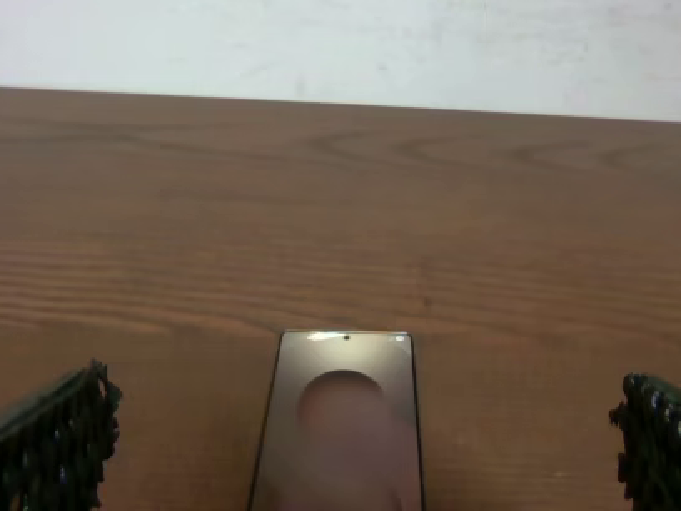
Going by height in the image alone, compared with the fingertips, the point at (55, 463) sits lower.
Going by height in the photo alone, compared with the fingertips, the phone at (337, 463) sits lower.
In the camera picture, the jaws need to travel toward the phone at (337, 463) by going down.
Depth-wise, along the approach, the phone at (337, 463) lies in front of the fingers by 4 in.
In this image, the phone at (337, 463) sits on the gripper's left.
